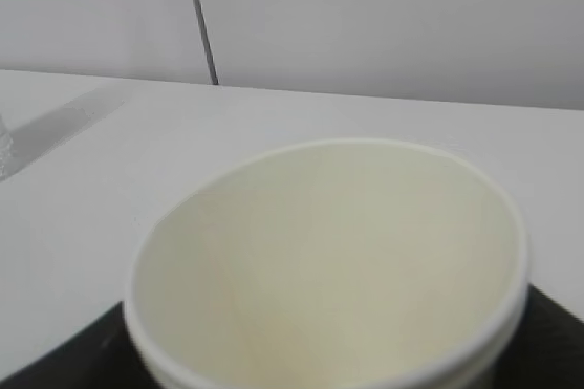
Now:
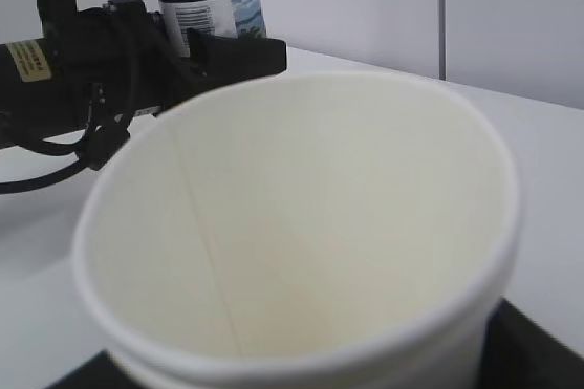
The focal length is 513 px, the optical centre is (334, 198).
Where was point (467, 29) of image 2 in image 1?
[226, 29]
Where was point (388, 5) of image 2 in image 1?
[143, 12]
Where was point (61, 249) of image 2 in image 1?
out of view
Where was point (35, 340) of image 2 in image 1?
out of view
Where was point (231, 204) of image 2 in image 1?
out of view
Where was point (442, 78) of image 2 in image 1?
[215, 84]
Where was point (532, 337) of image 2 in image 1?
on the gripper
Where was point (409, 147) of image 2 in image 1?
out of view
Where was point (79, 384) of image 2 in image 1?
on the gripper
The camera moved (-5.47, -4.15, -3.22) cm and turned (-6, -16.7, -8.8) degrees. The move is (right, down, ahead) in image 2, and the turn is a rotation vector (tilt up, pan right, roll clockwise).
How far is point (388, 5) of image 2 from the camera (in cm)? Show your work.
Match in image 1: (143, 12)
Lens distortion: small
With the camera's turn undone = (143, 12) rotated by (6, 16.7, 8.8) degrees = (329, -55)
Parallax in y = -55 - 5 = -60 px
Pixels from centre = -55 - 198 = -253 px
Depth = (focal length × move down - pixels from centre × move ahead) / parallax = (513 × (-4.15) - (-253) × (-3.22)) / (-60) = (-2128.95 - 814.66) / (-60) = -2943.61 / (-60) = 49.1 cm
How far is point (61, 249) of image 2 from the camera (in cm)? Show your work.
Match in image 1: out of view, so can't triangulate
Depth ≈ 36.9 cm
